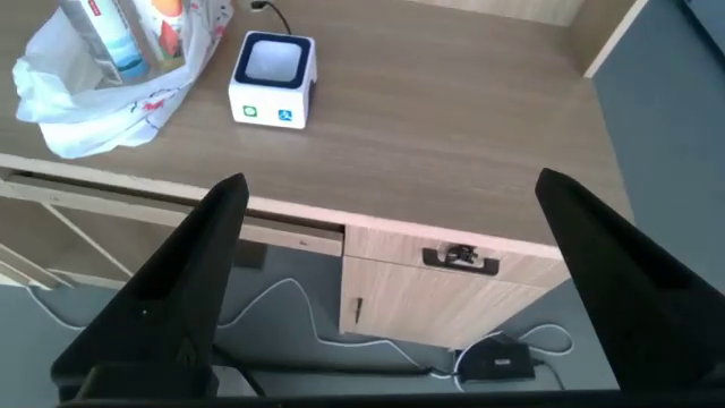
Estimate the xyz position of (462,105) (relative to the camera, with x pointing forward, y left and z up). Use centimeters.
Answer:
(53.8, -14.9, 14.2)

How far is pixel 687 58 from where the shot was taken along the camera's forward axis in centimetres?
172.5

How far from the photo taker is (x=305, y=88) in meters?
0.461

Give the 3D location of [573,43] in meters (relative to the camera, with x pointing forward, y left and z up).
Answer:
(0.638, -0.372, 0.279)

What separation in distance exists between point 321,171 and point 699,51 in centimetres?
224.0

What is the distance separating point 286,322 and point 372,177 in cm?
71.3

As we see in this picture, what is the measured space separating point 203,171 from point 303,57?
193 mm

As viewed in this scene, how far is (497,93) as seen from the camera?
21.91 inches

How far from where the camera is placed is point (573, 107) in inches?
21.68

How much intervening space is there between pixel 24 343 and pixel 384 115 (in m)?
1.130

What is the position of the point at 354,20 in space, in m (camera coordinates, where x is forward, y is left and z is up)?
(0.632, 0.012, 0.314)

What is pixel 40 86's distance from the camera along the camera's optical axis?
0.343m

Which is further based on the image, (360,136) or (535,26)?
(535,26)

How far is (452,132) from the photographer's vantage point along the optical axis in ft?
1.664

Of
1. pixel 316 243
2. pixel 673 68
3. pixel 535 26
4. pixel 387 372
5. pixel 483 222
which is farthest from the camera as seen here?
pixel 673 68

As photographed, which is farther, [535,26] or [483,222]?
[535,26]

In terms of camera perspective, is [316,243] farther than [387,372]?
No

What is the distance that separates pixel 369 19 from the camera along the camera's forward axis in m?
0.637

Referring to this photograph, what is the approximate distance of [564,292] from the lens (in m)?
1.183

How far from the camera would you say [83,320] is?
99.6 centimetres

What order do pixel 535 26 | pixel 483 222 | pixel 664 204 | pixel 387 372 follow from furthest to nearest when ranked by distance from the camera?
pixel 664 204 → pixel 387 372 → pixel 535 26 → pixel 483 222

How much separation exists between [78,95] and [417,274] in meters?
0.474

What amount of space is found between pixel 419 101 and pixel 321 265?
2.287 feet
